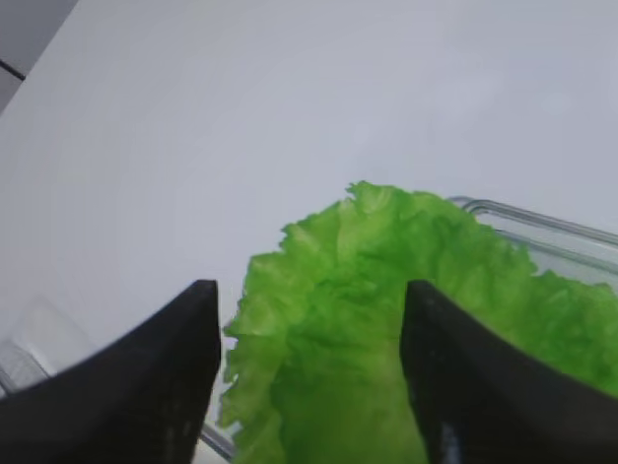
**How far is point (441, 406) from me, looking through this camera?
(A) 14 millimeters (B) 92 millimeters (C) 27 millimeters (D) 49 millimeters**
B

**What's the depth to point (99, 276)?
(A) 1434 millimeters (B) 194 millimeters (C) 736 millimeters (D) 378 millimeters**
D

**Which sits in front relative to the camera, point (583, 185) or point (34, 411)?
(A) point (34, 411) (B) point (583, 185)**
A

**Distance from camera to point (194, 272): does it exceed 200 millimeters?
(A) No (B) Yes**
B

